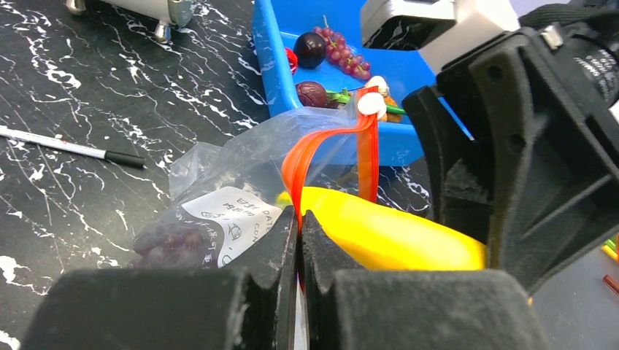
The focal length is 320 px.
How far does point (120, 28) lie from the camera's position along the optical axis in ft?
1.628

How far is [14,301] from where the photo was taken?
0.273m

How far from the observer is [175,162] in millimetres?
399

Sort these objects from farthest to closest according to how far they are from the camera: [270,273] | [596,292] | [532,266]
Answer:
[596,292] → [532,266] → [270,273]

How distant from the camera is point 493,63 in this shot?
5.40 inches

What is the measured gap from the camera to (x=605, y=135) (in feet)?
0.467

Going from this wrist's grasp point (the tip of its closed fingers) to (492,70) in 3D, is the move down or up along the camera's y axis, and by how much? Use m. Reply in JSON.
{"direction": "up", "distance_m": 0.068}

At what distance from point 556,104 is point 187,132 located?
1.332ft

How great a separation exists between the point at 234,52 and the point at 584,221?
551 mm

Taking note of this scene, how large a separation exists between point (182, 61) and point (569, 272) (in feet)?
2.580

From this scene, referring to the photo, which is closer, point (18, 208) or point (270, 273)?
point (270, 273)

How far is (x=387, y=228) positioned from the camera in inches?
6.07

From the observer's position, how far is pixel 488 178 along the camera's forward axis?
0.635 ft

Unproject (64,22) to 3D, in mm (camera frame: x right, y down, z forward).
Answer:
(-353, -229, 460)

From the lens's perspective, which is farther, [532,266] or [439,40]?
[439,40]

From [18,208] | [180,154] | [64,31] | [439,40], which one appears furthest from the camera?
[64,31]

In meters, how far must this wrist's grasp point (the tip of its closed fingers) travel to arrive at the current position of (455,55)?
0.127

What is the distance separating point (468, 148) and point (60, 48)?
0.526 meters

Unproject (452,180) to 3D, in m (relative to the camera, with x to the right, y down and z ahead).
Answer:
(0.088, 0.001, 0.187)

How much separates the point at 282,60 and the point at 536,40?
0.994 feet

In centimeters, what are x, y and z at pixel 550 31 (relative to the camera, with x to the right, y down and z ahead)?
(10.6, -6.3, 13.3)

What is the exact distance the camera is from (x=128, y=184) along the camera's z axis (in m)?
0.366

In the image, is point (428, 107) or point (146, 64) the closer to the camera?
point (428, 107)

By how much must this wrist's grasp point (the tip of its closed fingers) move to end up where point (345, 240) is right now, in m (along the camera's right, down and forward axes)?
(0.023, 0.013, 0.008)

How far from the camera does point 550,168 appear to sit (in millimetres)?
148

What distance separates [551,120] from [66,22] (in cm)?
60.0

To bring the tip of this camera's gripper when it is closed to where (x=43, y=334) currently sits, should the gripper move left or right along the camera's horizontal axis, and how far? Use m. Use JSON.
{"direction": "left", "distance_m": 0.024}
